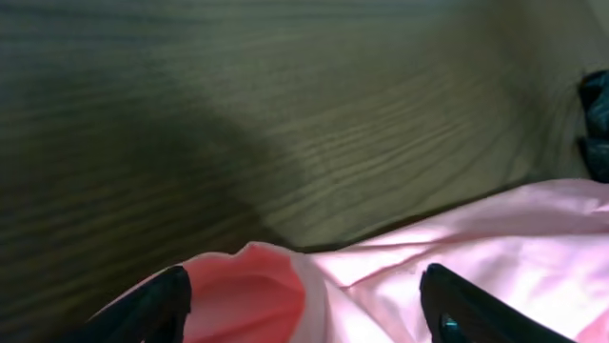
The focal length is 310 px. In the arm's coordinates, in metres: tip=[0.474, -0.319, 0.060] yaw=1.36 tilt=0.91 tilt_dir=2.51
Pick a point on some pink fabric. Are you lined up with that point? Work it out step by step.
Pink fabric: at (276, 295)
Going straight down, the gripper lands at: (245, 281)
Offset right in the picture ≈ 0.016 m
Offset up in the picture ≈ -0.006 m
Picture right, in the arm's axes = (cos(yaw), sin(yaw)) = (cos(1.36), sin(1.36)) = (0.209, 0.978)
Picture up, in the arm's axes = (-sin(yaw), cos(yaw)) = (-0.978, 0.209)
Move = offset right × picture right + offset up × picture up = 0.016 × (0.209, 0.978) + (-0.006) × (-0.978, 0.209) = (0.009, 0.014) m
Goal = tip + move = (0.474, -0.319) + (0.009, 0.014) = (0.483, -0.305) m
Distance to move = √(0.009² + 0.014²) = 0.017 m
Lined up (within 0.02 m)? 0.017 < 0.02, so yes
